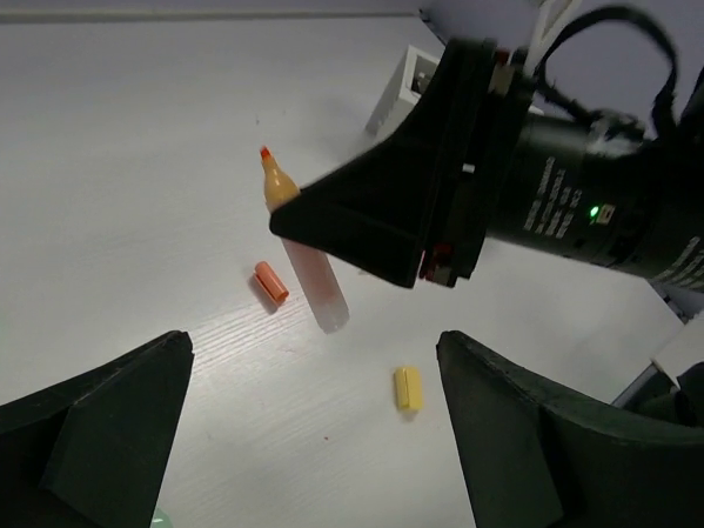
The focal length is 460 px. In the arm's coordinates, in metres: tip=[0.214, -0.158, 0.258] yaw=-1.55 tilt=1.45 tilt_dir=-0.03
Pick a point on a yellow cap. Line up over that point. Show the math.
Yellow cap: at (282, 188)
Spot straight below the gripper: (212, 475)
Offset right in the image ≈ -0.005 m (measured parallel to the ground, though from here the point appears right of the landing spot)
Offset up in the image ≈ 0.100 m
Image right, in the arm's axes = (cos(yaw), sin(yaw)) = (cos(-1.55), sin(-1.55)) = (0.021, -1.000)
Image up, in the arm's axes = (-sin(yaw), cos(yaw)) = (1.000, 0.021)
Move = offset right · image right + offset up · image up = -0.005 · (0.021, -1.000) + 0.100 · (1.000, 0.021) = (0.100, 0.007) m
Target = tip + move = (0.214, -0.158) + (0.100, 0.007) = (0.314, -0.151) m
Length of the move = √(0.100² + 0.007²) = 0.100 m
Lined up before moving (within 0.02 m)? 0.100 ≥ 0.02, so no
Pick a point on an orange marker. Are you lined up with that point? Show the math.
Orange marker: at (266, 276)
Spot straight below the gripper: (212, 475)
Offset right in the image ≈ 0.027 m
Offset up in the image ≈ 0.176 m
Image right, in the arm's axes = (cos(yaw), sin(yaw)) = (cos(-1.55), sin(-1.55)) = (0.021, -1.000)
Image up, in the arm's axes = (-sin(yaw), cos(yaw)) = (1.000, 0.021)
Move = offset right · image right + offset up · image up = 0.027 · (0.021, -1.000) + 0.176 · (1.000, 0.021) = (0.177, -0.023) m
Target = tip + move = (0.214, -0.158) + (0.177, -0.023) = (0.391, -0.181) m
Length of the move = √(0.177² + (-0.023)²) = 0.178 m
Lined up (within 0.02 m)? 0.178 ≥ 0.02, so no
